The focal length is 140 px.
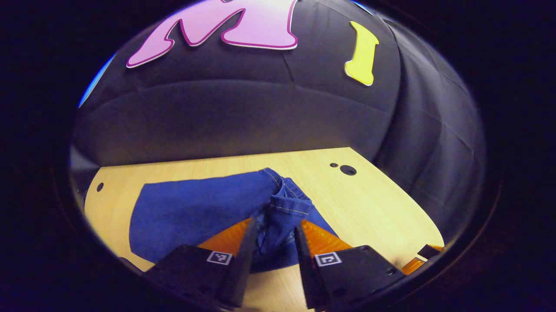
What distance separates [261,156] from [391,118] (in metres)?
0.653

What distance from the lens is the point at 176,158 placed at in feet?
1.097

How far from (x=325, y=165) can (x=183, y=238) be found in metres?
0.417

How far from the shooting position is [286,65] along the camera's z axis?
9.30 inches

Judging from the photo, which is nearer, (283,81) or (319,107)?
(283,81)

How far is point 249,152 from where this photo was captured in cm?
41.3

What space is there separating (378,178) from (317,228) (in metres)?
0.410

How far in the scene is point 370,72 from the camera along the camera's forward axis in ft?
0.948

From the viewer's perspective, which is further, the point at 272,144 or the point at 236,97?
the point at 272,144

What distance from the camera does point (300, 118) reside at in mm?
361

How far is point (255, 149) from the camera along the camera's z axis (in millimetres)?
411

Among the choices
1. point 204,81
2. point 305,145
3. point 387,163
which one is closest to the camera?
point 204,81

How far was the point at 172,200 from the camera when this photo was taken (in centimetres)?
19.6

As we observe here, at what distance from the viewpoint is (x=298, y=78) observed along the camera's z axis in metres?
0.268

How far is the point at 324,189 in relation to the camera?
0.322 meters

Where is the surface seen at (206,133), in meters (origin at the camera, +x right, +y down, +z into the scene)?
(-0.177, -0.070, 0.309)

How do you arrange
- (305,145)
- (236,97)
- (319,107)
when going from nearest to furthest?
(236,97), (319,107), (305,145)

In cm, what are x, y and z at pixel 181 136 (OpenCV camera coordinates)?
(-24.2, -6.2, 28.5)

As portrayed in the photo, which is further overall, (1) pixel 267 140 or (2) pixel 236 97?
(1) pixel 267 140

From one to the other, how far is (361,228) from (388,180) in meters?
0.281

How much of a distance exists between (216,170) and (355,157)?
1.636ft

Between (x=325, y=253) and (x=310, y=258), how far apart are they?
0.46 inches

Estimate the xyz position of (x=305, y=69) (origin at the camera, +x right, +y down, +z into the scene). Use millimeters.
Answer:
(63, -233, 253)
